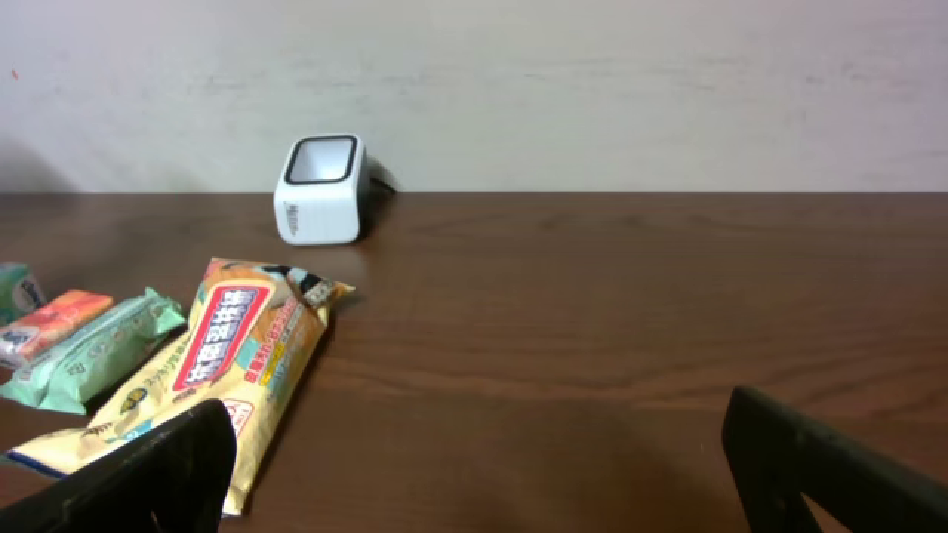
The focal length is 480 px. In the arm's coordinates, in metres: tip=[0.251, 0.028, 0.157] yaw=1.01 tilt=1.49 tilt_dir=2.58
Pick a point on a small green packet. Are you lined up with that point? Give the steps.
Small green packet: at (80, 367)
Going straight down, the gripper lands: below the image
Gap right in the image ≈ -0.270 m
Gap up in the image ≈ 0.178 m
Image right, in the arm's axes = (cos(yaw), sin(yaw)) = (cos(1.01), sin(1.01)) = (0.532, 0.847)
Image up, in the arm's axes = (-sin(yaw), cos(yaw)) = (-0.847, 0.532)
Move = gap right × image right + gap up × image up = -0.270 × (0.532, 0.847) + 0.178 × (-0.847, 0.532) = (-0.294, -0.134) m
Target = tip + move = (0.251, 0.028) + (-0.294, -0.134) = (-0.043, -0.106) m
Length of the move = √((-0.294)² + (-0.134)²) = 0.323 m
Lined up (within 0.02 m)? 0.323 ≥ 0.02, so no
